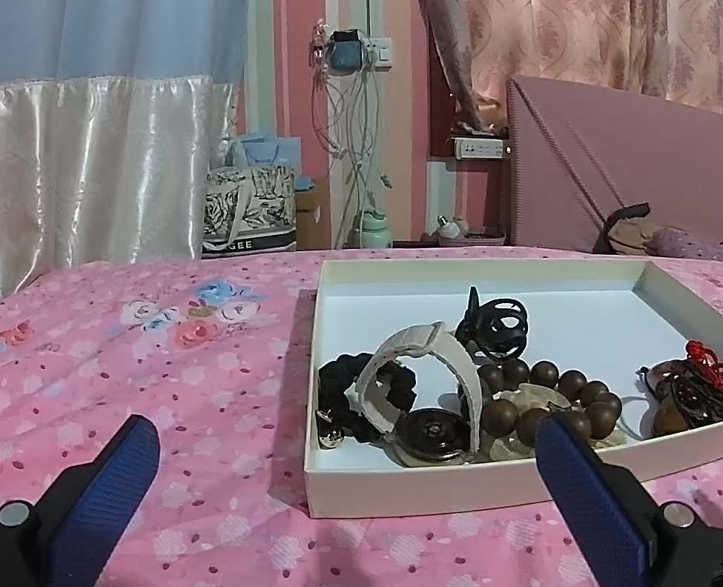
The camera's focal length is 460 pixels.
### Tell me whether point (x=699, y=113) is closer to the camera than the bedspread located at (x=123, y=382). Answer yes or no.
No.

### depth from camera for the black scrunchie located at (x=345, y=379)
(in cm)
24.8 cm.

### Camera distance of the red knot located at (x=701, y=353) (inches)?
9.2 in.

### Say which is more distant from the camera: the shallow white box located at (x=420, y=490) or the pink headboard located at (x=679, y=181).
The pink headboard.

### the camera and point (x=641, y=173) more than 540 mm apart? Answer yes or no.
Yes.

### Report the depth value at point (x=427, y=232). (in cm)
138.1 cm.

